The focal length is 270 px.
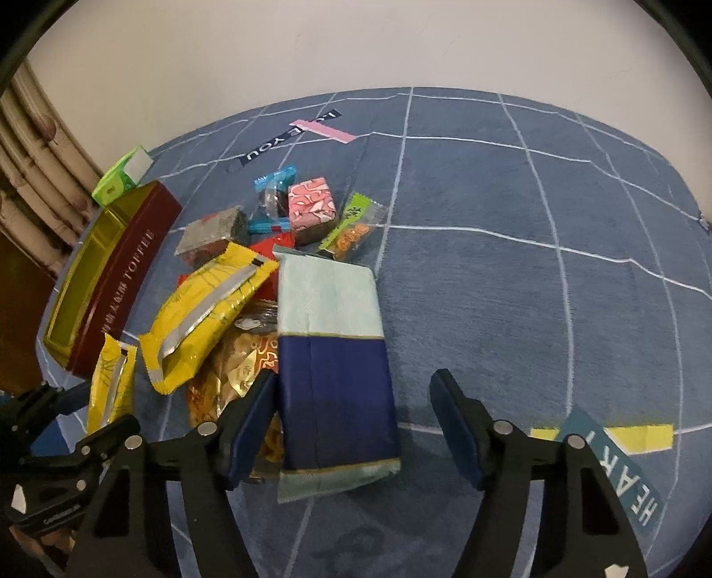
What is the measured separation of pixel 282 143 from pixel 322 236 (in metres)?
0.185

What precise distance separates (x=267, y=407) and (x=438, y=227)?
0.153 m

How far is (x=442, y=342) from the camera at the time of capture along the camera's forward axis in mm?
142

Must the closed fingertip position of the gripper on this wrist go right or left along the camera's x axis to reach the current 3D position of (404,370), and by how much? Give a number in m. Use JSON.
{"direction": "right", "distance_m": 0.025}

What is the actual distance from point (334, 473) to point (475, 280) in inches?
5.13

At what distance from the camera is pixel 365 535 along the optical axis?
101 millimetres

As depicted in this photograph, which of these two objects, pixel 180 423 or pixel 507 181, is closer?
pixel 180 423

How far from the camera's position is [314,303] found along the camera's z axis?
133mm

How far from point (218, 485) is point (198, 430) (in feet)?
0.076

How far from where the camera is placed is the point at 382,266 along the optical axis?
17.3 centimetres

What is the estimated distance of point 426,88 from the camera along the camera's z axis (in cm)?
29.8

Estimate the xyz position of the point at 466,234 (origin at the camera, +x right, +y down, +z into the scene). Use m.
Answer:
(0.076, -0.046, 0.171)

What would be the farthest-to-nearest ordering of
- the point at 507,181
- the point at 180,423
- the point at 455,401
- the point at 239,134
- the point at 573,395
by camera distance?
the point at 239,134 > the point at 507,181 > the point at 180,423 > the point at 573,395 > the point at 455,401

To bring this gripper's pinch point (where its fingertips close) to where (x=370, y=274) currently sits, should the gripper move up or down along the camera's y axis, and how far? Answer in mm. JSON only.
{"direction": "up", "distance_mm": 52}

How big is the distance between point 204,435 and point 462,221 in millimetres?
190

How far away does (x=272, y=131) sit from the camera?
0.312 m

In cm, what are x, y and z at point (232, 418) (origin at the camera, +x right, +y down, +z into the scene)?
(-4.0, 3.8, 7.7)

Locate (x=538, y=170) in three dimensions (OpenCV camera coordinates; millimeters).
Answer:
(167, -120, 187)

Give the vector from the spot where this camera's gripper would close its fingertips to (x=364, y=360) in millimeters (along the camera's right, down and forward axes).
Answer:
(3, -9, -2)

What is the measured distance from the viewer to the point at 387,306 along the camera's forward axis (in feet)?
0.522

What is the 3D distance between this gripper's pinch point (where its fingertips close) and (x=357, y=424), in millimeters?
25

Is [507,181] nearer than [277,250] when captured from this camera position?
No

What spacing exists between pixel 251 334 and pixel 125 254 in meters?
0.202

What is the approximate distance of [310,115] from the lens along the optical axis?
1.019 feet

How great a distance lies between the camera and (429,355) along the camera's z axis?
0.462ft

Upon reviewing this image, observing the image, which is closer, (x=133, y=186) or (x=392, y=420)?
(x=392, y=420)

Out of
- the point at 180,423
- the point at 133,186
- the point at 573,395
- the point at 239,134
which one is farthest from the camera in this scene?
the point at 133,186
